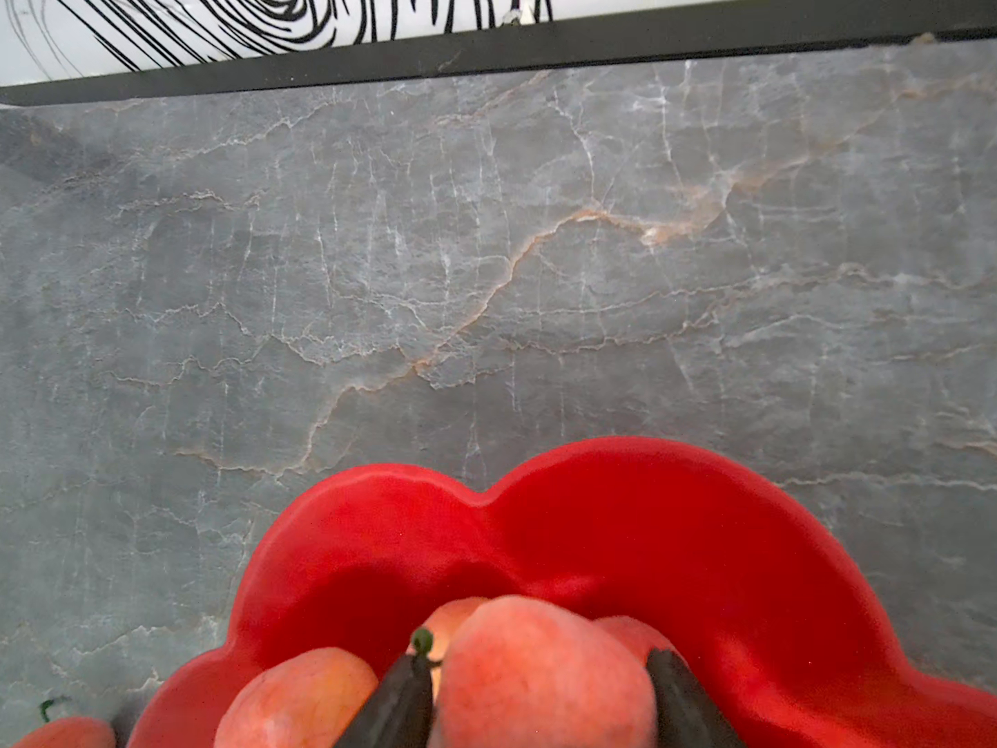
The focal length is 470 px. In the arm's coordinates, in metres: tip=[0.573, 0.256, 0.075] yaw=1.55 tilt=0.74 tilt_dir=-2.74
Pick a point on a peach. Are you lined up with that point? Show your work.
Peach: pixel (542, 739)
Where the gripper would land if it went straight down: (528, 676)
Error right in the picture ≈ 0.010 m
Error up in the picture ≈ -0.001 m
Picture right, in the arm's axes = (cos(yaw), sin(yaw)) = (cos(1.55), sin(1.55)) = (0.021, 1.000)
Picture up, in the arm's axes = (-sin(yaw), cos(yaw)) = (-1.000, 0.021)
Move = error right × picture right + error up × picture up = 0.010 × (0.021, 1.000) + (-0.001) × (-1.000, 0.021) = (0.001, 0.010) m
New position = tip + move = (0.573, 0.256) + (0.001, 0.010) = (0.574, 0.266) m
Distance to move = √(0.001² + 0.010²) = 0.010 m
Lined up (within 0.02 m)? 0.010 < 0.02, so yes
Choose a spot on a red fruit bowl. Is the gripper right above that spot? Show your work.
Red fruit bowl: pixel (643, 529)
Where the gripper would land if it went straight down: (528, 676)
Error right in the picture ≈ 0.021 m
Error up in the picture ≈ 0.026 m
Picture right, in the arm's axes = (cos(yaw), sin(yaw)) = (cos(1.55), sin(1.55)) = (0.021, 1.000)
Picture up, in the arm's axes = (-sin(yaw), cos(yaw)) = (-1.000, 0.021)
Move = error right × picture right + error up × picture up = 0.021 × (0.021, 1.000) + 0.026 × (-1.000, 0.021) = (-0.026, 0.022) m
New position = tip + move = (0.573, 0.256) + (-0.026, 0.022) = (0.547, 0.278) m
Distance to move = √((-0.026)² + 0.022²) = 0.034 m
Lined up (within 0.02 m)? 0.034 ≥ 0.02, so no
